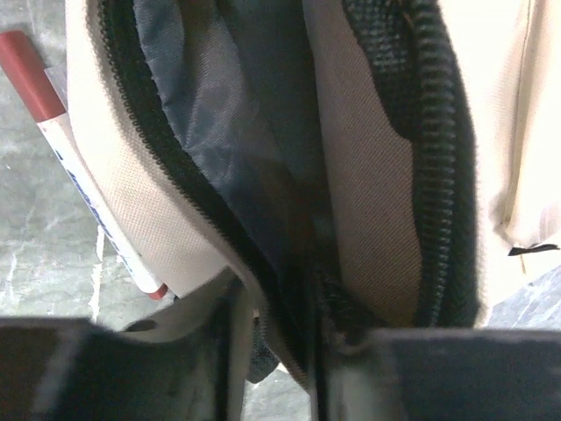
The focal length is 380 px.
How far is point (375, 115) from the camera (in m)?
0.09
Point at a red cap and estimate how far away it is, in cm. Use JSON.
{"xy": [15, 53], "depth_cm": 13.2}
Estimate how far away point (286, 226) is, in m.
0.12
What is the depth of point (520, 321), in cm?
36.1
